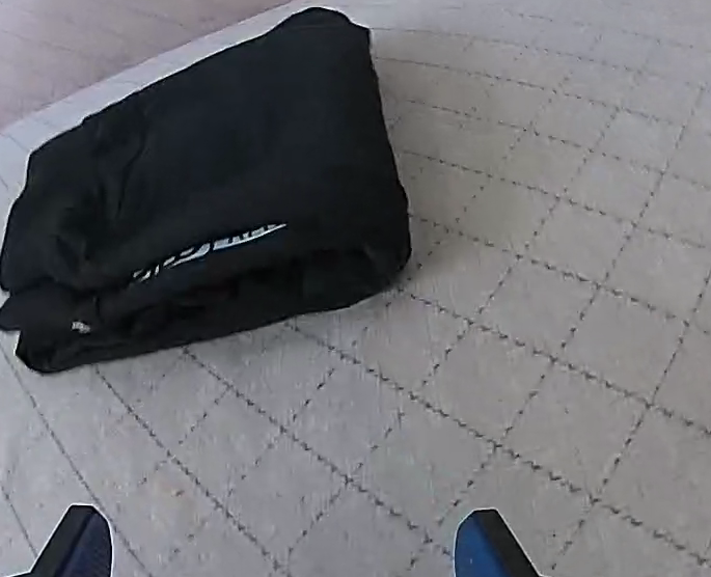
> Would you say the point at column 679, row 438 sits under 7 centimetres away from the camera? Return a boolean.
False
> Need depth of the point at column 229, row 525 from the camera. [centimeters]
Around 20.0 centimetres
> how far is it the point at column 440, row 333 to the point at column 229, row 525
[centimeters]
Around 9.9 centimetres
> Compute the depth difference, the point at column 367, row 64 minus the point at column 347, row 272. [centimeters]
Around 5.4 centimetres
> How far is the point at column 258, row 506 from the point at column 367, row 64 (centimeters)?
Around 20.8 centimetres
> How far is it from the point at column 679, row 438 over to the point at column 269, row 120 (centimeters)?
Around 20.9 centimetres
